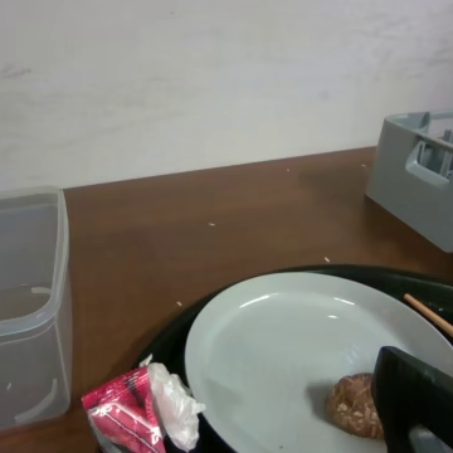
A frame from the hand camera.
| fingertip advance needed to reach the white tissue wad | 9.4 cm |
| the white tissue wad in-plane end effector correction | 0.1 cm right, 12.6 cm down |
